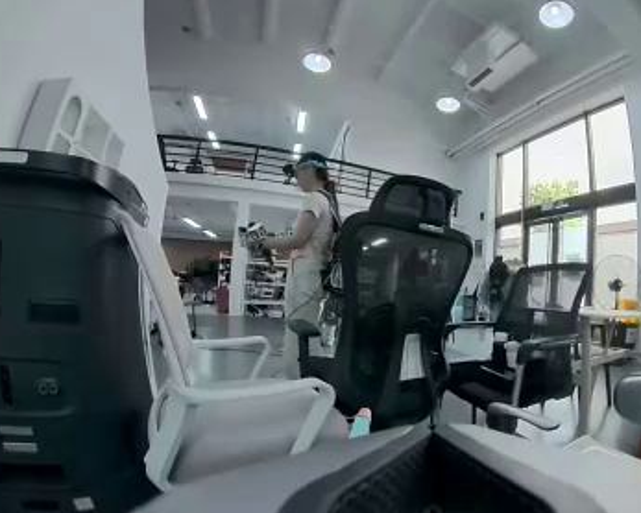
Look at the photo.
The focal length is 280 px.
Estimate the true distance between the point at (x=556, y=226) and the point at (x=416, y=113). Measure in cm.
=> 395.5cm.
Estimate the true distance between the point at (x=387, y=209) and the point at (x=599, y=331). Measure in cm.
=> 198.7cm.
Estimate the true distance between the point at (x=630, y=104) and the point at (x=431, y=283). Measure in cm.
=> 464.2cm.
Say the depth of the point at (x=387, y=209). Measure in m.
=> 0.873m.
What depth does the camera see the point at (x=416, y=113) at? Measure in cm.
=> 573.7cm.
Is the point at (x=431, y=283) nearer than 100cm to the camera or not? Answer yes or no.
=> Yes.
